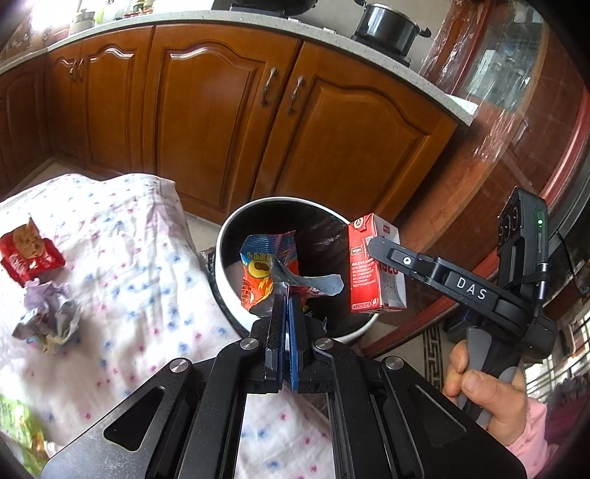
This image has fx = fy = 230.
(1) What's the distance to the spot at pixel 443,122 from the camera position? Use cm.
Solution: Maybe 41.1 cm.
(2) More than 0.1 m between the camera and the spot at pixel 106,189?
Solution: Yes.
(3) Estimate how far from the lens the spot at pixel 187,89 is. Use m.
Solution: Close to 0.489 m.
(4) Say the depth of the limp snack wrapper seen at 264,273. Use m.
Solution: It's 0.140 m away.
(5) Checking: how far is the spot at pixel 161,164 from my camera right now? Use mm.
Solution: About 683 mm from the camera.
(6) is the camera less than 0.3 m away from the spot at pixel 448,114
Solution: No.
